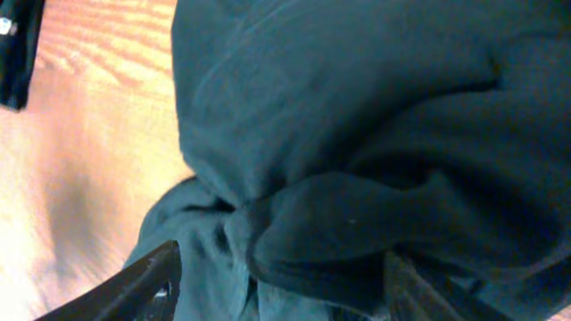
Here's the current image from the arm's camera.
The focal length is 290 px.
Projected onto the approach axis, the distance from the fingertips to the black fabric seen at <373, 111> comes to 4.1 cm.
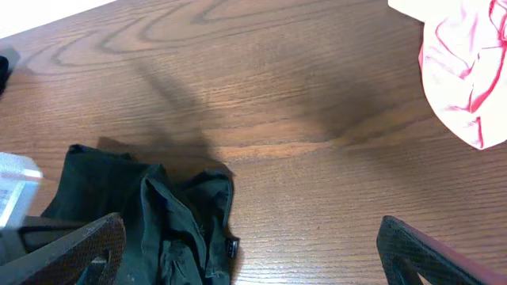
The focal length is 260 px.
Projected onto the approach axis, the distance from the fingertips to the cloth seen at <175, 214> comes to 14.4 cm.
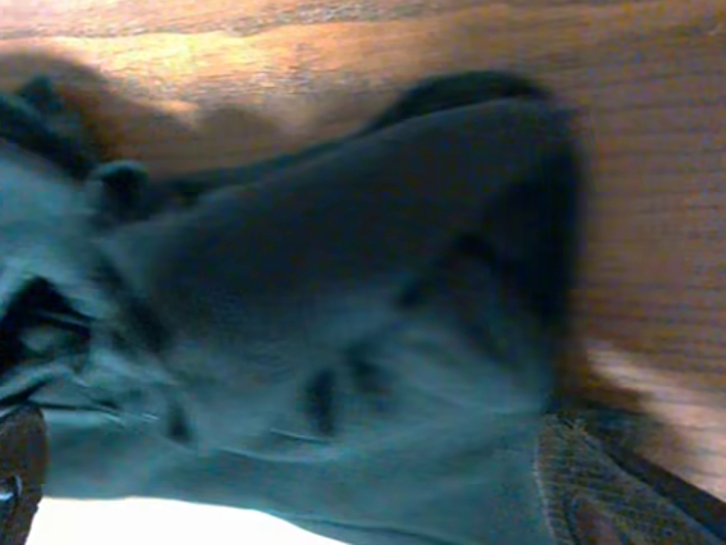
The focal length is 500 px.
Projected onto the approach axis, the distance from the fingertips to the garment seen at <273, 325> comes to 3.8 cm.
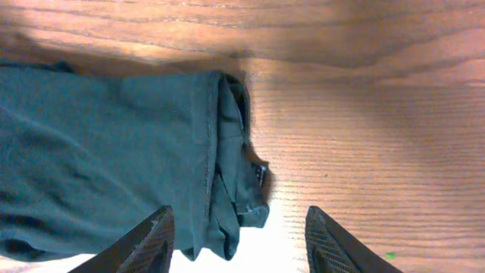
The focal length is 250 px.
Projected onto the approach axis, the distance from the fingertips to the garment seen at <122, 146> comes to 8.9 cm.
